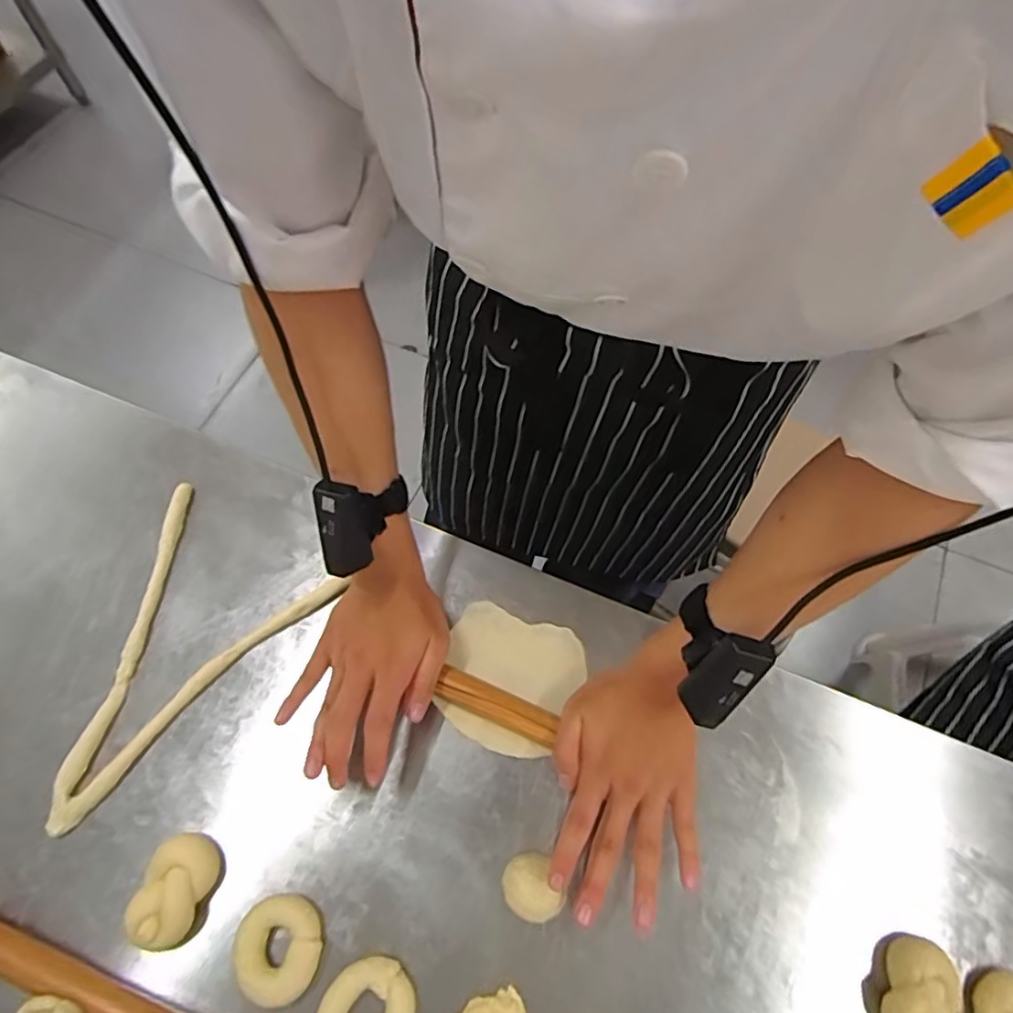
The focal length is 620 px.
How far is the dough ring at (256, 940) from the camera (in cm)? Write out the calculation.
Endpoints: (277, 894), (277, 1008)
Real size ≈ 8.4 cm
Size in pixels = 1008 - 894 = 114 px
Depth = focal length × real size / size in pixels = 620 × 8.4 / 114 = 45.7 cm
